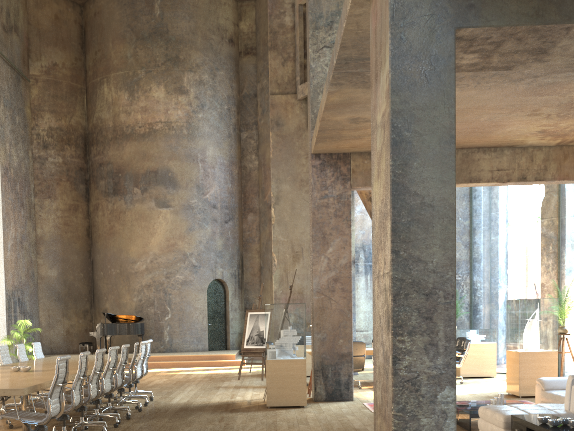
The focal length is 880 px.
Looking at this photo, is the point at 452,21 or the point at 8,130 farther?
the point at 8,130

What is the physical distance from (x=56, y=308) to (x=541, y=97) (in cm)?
1991

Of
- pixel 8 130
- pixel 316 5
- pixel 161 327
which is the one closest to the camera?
pixel 316 5

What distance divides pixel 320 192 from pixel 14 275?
45.2 feet

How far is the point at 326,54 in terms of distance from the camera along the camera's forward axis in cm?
1427

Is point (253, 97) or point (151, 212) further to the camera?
point (253, 97)

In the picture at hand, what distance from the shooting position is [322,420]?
1114 cm

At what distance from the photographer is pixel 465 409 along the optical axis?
10.4 meters

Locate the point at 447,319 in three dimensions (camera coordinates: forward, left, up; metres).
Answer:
(6.17, -1.11, -0.72)

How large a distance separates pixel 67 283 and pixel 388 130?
23.1 m

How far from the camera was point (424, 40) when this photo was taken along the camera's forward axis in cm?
639

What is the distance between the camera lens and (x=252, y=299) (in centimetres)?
2913

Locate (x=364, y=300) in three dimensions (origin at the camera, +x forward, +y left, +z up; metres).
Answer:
(27.32, -2.39, -2.61)

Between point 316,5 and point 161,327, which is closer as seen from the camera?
point 316,5

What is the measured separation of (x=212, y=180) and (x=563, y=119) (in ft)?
55.5

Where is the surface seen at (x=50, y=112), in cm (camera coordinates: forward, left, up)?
(2830, 744, 321)

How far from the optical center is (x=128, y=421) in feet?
37.2

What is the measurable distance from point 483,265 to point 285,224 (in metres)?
26.7

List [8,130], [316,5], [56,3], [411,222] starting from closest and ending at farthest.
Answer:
[411,222] → [316,5] → [8,130] → [56,3]

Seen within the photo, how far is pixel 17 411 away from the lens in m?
7.86

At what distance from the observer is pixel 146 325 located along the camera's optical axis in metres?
27.1

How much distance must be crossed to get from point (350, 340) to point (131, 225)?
1501 cm

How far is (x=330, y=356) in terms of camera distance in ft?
45.1
